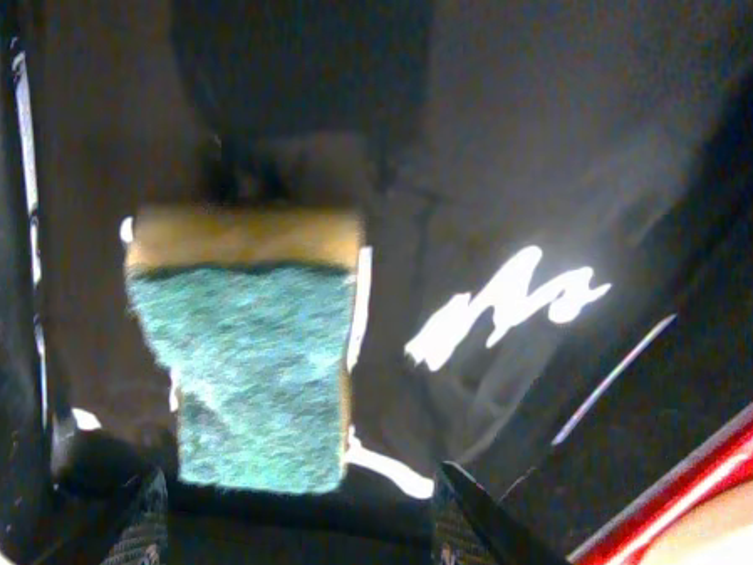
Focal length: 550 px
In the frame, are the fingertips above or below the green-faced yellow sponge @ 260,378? The fingertips appear below the green-faced yellow sponge @ 260,378 in the frame.
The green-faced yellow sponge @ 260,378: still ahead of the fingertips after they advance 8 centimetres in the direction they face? no
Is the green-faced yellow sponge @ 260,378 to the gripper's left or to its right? Left, that's it.
